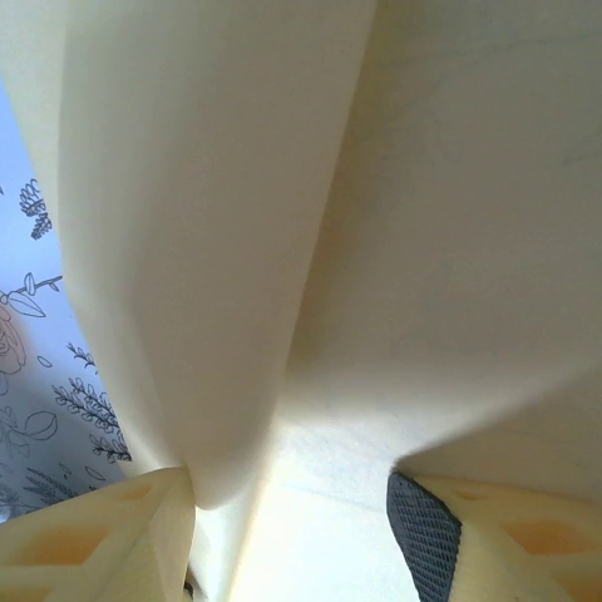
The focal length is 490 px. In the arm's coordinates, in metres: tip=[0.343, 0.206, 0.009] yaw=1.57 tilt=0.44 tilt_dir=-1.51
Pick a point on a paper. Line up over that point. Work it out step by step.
Paper: at (462, 188)
Going straight down, the gripper lands at: (318, 470)
Error right in the image ≈ 0.020 m
Error up in the image ≈ 0.058 m
Image right, in the arm's axes = (cos(yaw), sin(yaw)) = (cos(1.57), sin(1.57)) = (0.001, 1.000)
Image up, in the arm's axes = (-sin(yaw), cos(yaw)) = (-1.000, 0.001)
Move = error right × image right + error up × image up = 0.020 × (0.001, 1.000) + 0.058 × (-1.000, 0.001) = (-0.058, 0.020) m
New position = tip + move = (0.343, 0.206) + (-0.058, 0.020) = (0.285, 0.226) m
Distance to move = √((-0.058)² + 0.020²) = 0.061 m
Already lined up (within 0.02 m)? 0.061 ≥ 0.02, so no
